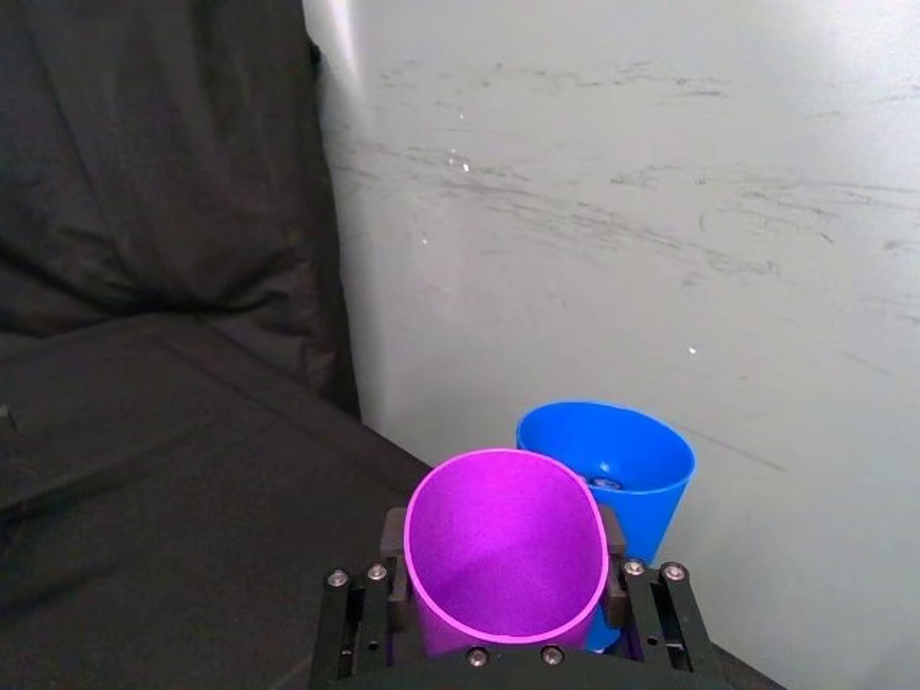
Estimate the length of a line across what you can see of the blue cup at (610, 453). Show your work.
Actual size: about 7.6 cm
Endpoints: (558, 403), (673, 514)
Size in the image = sqrt((673 - 558)^2 + (514 - 403)^2) = 160 px
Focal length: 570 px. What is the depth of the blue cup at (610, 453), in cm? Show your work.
Depth = focal length * actual size / size in the image = 570 * 7.6 / 160 = 27.1 cm
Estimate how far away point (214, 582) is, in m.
0.367
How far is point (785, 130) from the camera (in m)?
0.441
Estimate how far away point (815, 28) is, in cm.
40.7
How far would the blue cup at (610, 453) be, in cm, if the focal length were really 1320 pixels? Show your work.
Depth = focal length * actual size / size in the image = 1320 * 7.6 / 160 = 62.7 cm
